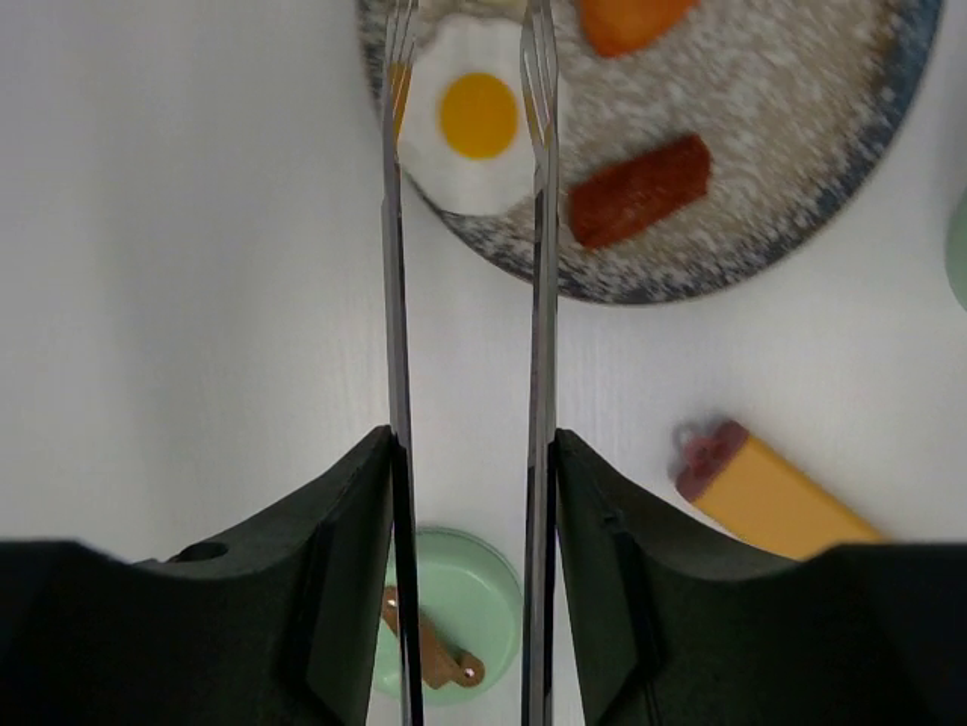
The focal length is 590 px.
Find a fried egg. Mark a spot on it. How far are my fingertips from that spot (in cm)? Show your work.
Where the fingertips would meet: at (478, 445), depth ≈ 14.9 cm
Fried egg: at (464, 142), depth ≈ 27.9 cm
Forward = object depth − fingertip depth = 27.9 − 14.9 = 13.0 cm
Right of the fingertips ≈ -0.8 cm
Down from the fingertips ≈ -12.6 cm
Total distance = √(forward² + right² + down²) = √(13.0² + (-0.8)² + (-12.6)²) = 18.1 cm
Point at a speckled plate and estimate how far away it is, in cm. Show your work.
Position in the image: (797, 89)
Edge pixels: (561, 152), (883, 152)
Size in the image = 883 − 561 = 322 px
Real size ≈ 15.7 cm
Depth = focal length × real size / size in the image = 590 × 15.7 / 322 = 28.8 cm
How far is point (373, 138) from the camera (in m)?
0.30
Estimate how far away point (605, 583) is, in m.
0.09
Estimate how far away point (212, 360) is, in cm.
32.1
